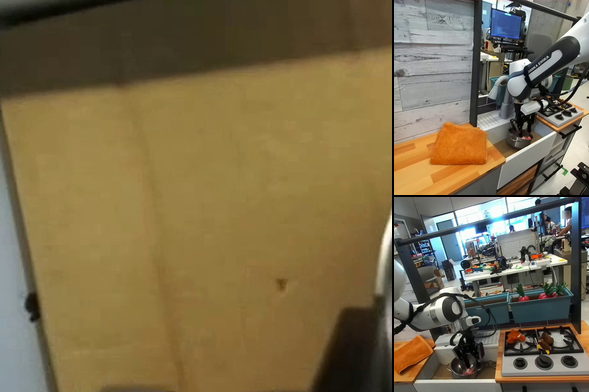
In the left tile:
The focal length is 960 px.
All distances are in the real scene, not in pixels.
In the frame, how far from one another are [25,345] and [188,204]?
0.049 m

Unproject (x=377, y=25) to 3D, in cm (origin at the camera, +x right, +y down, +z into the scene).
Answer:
(3.9, -3.7, 20.4)

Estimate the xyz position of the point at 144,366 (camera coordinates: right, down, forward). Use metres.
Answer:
(-0.012, 0.040, 0.226)

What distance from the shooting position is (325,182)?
0.690 feet

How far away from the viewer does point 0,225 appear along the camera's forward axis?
0.225 meters

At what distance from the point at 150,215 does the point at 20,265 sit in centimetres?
3.3

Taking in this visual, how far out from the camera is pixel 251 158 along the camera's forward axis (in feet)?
0.705

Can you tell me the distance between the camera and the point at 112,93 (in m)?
0.223

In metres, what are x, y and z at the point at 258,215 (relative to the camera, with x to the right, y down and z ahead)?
(0.014, 0.004, 0.215)

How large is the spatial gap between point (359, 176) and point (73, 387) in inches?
3.29

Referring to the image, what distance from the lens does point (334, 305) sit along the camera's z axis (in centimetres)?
21.2

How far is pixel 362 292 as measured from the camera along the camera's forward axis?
21.0cm

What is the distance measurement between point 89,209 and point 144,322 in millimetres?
29

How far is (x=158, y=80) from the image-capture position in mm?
219

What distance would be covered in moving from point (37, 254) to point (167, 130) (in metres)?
0.042

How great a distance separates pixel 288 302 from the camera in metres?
0.215

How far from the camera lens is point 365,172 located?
0.207m
